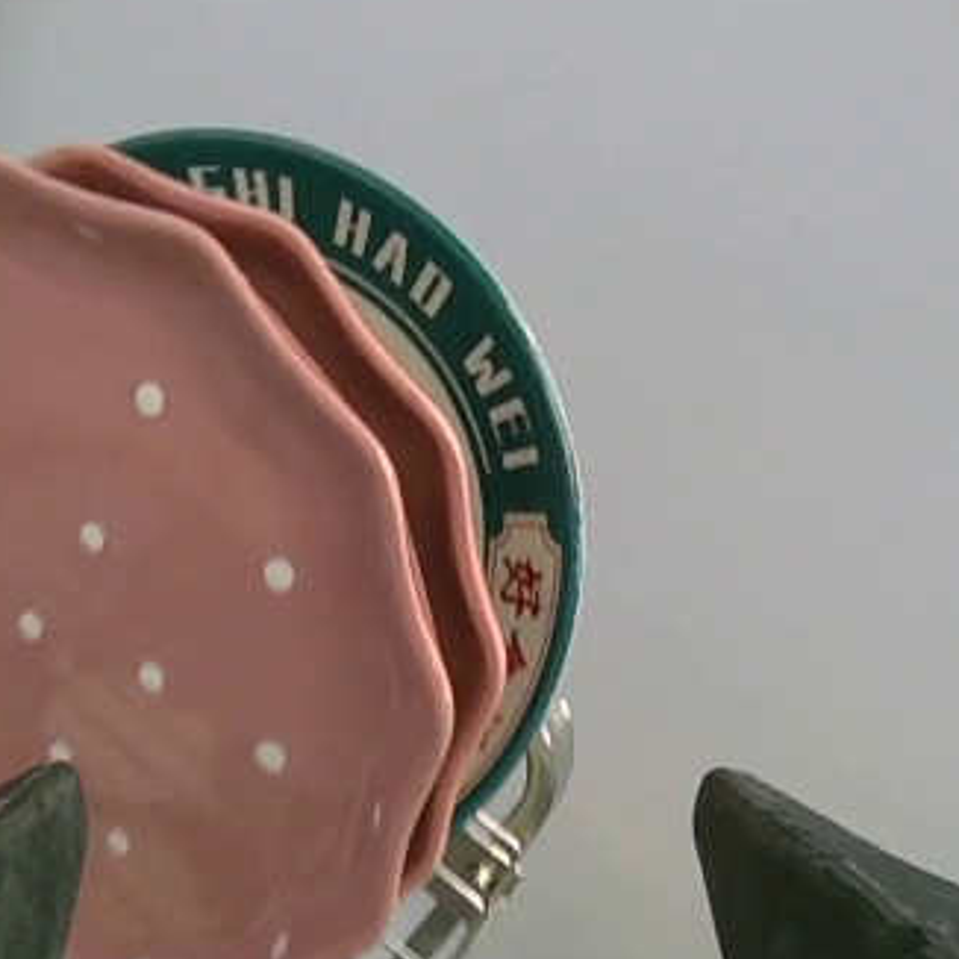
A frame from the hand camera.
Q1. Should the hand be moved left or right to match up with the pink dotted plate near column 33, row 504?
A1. left

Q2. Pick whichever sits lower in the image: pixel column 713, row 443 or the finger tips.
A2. the finger tips

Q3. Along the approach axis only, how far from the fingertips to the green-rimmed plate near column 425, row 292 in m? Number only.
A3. 0.158

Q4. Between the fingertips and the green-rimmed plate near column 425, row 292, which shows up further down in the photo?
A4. the fingertips

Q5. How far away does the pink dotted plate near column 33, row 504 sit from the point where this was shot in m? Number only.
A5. 0.250

